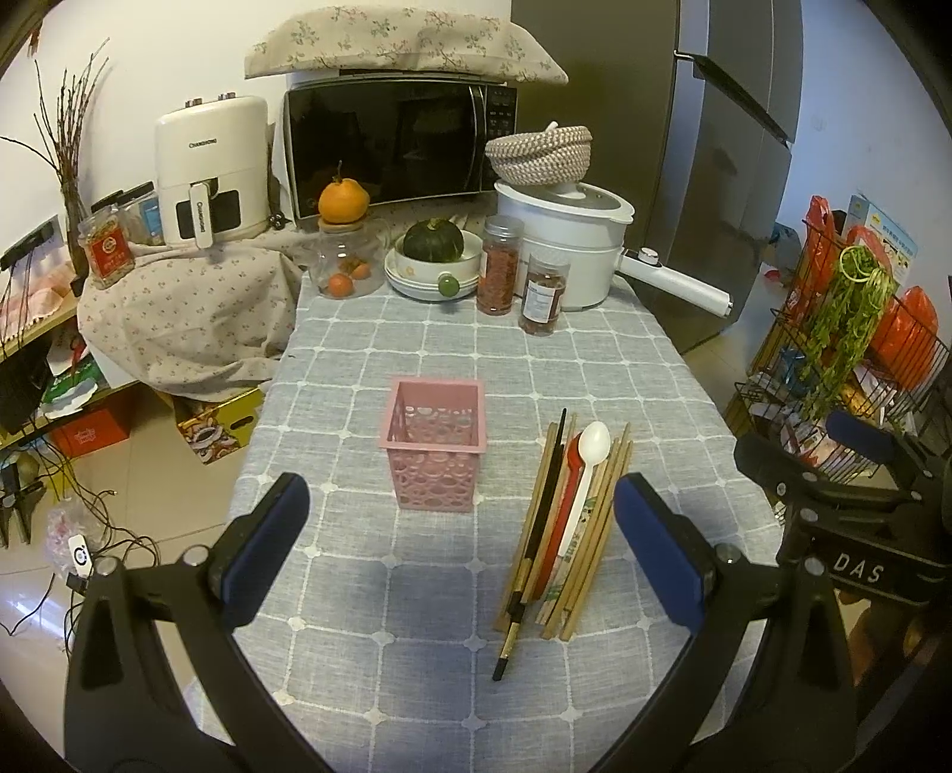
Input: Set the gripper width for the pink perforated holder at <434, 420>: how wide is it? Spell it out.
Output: Eight centimetres
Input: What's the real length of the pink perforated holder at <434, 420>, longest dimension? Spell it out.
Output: Twelve centimetres
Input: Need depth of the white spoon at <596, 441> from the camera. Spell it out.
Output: Thirty-six centimetres
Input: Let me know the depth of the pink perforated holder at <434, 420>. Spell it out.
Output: Thirty-three centimetres
